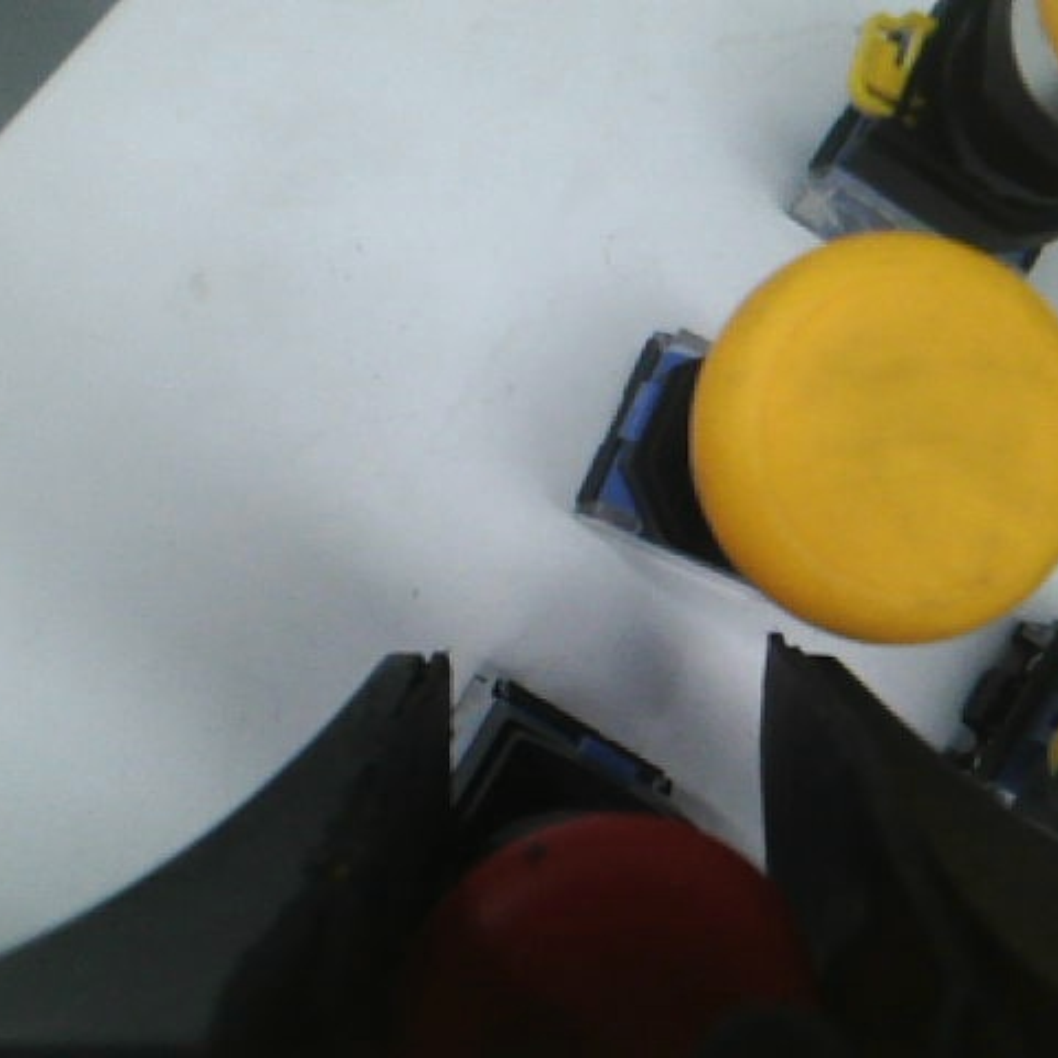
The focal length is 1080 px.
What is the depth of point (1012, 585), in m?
0.098
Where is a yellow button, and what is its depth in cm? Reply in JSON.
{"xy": [895, 402], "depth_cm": 9.7}
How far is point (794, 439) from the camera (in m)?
0.095
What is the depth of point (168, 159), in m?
0.163
